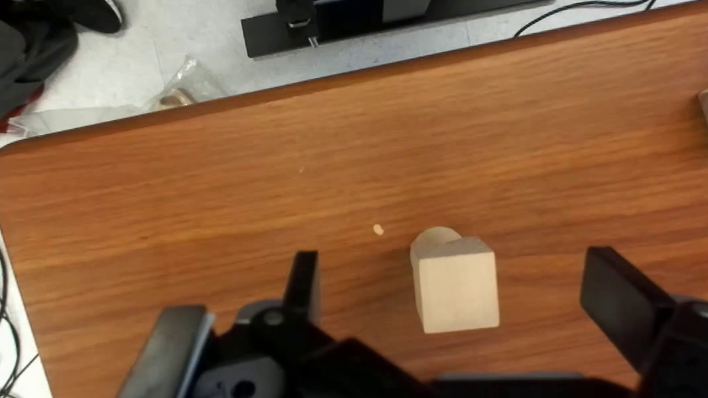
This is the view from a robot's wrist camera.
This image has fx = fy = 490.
**Question:** Which is further off, the point at <706, 363> or the block @ <459, 294>?
**Answer:** That's the block @ <459, 294>.

**Question:** What's the distance to the point at <609, 175> from the camera position, in centimetres?
**Answer:** 24.5 centimetres or so.

**Question:** Estimate the camera's range to the point at <551, 117>. [centimetres]
**Answer:** It's 24.2 centimetres away.

**Question:** depth from camera for the point at <606, 177>
[centimetres]
**Answer:** It's about 24.5 centimetres away.

**Question:** Find the distance between the point at <178, 170> and the camera. [centimetres]
**Answer:** I'd estimate 25.6 centimetres.

**Question:** Checking: how far is the point at <381, 31> from my camera right now, in centimetres?
**Answer:** Approximately 94.3 centimetres.

**Question:** What's the distance to the point at <28, 333> from the camera position, in centimetres?
**Answer:** Maybe 110.3 centimetres.

**Question:** Find the real distance, not the image one, between the point at <551, 117> and the block @ <459, 294>. [centimetres]
**Answer:** About 10.3 centimetres apart.

